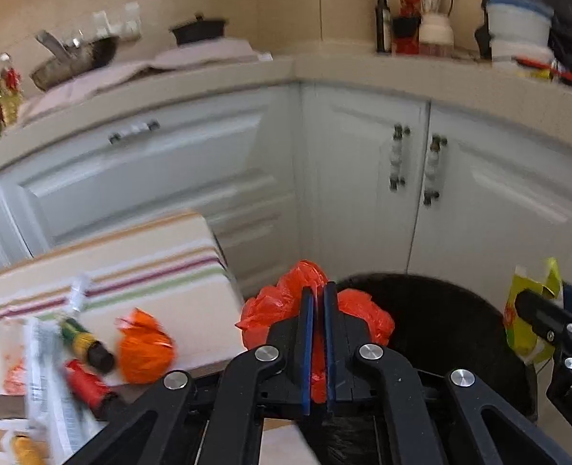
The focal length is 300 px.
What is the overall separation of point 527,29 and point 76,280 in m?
0.916

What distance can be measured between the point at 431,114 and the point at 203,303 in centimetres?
39.9

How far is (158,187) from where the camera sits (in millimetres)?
651

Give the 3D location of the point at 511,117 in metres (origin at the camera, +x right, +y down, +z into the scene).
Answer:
(0.254, -0.131, 0.243)

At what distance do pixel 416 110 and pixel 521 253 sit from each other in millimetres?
270

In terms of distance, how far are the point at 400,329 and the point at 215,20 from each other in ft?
3.064

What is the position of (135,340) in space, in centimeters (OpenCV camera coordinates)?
(-10.0, 7.0, 16.5)

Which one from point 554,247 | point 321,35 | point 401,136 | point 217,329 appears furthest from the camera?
point 321,35

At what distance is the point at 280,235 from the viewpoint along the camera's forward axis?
89.6 cm

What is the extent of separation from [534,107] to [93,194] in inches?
31.86

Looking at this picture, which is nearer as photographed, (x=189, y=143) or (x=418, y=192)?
(x=418, y=192)

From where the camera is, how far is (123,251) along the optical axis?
31.5 cm

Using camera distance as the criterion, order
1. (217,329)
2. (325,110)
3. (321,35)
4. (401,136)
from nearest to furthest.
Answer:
(217,329) → (401,136) → (325,110) → (321,35)

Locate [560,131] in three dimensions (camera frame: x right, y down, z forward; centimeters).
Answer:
(28.2, -10.4, 18.9)

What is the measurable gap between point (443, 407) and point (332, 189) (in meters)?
0.677

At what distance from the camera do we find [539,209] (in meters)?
0.266

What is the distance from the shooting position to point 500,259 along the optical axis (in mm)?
342

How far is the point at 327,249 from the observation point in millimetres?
853

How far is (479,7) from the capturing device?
0.553 metres

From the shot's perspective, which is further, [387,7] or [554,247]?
[387,7]

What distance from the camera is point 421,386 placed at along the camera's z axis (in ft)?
0.195

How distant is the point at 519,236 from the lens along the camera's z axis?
305mm

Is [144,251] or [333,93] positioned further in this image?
[333,93]
